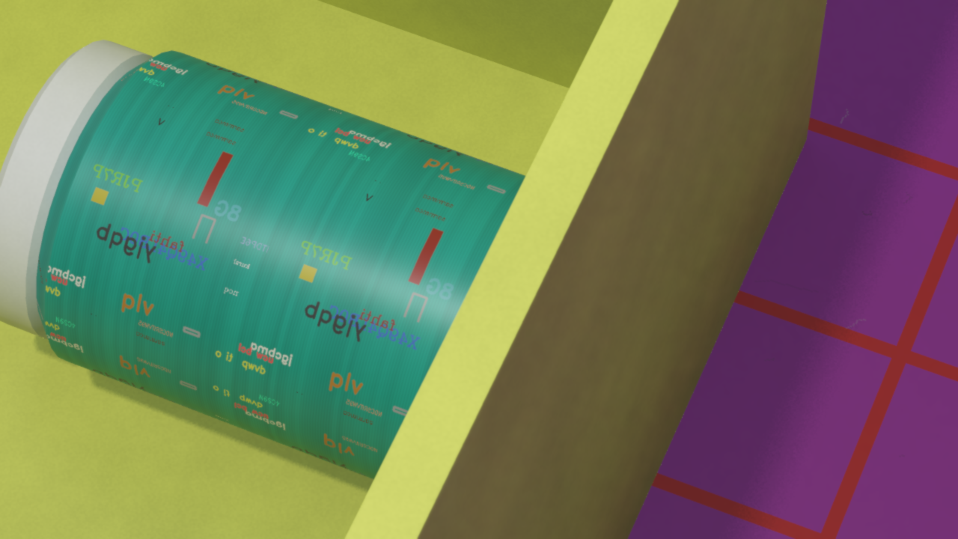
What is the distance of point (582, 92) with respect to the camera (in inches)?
22.24

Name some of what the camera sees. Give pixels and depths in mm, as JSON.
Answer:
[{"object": "jar", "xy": [240, 246], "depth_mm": 711}]

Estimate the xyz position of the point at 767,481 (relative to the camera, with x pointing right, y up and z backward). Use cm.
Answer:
(7.3, -5.4, -76.8)

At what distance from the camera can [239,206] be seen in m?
0.713

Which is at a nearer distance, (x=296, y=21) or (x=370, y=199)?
(x=370, y=199)

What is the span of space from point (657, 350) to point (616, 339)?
60 millimetres

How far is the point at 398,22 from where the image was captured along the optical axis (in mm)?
835

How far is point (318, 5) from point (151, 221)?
0.471ft

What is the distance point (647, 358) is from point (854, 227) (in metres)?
0.135

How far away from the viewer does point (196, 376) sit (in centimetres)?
72.6

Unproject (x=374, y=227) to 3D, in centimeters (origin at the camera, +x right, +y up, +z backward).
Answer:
(-2.4, 1.0, -70.9)

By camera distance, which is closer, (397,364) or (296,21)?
(397,364)

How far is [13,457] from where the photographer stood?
771 millimetres

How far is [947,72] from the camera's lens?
83.1 cm

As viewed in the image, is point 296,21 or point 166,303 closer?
point 166,303

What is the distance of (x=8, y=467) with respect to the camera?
770mm

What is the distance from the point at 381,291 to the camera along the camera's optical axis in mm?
704

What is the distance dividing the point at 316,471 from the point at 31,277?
9.0 cm
